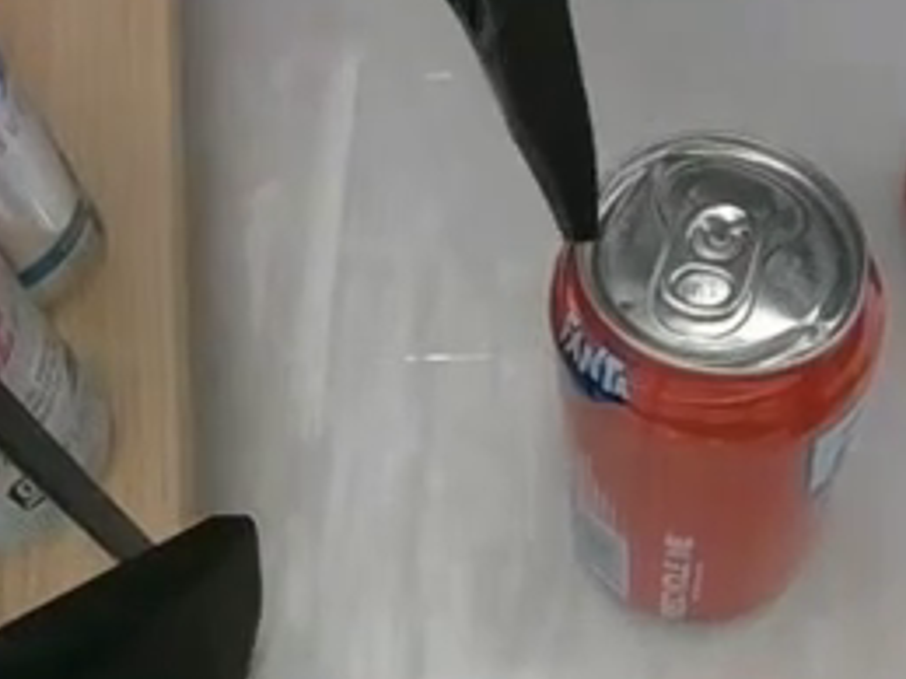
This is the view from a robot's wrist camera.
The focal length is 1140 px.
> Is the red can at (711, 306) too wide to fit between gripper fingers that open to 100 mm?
no
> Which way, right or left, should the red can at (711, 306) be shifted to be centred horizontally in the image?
left
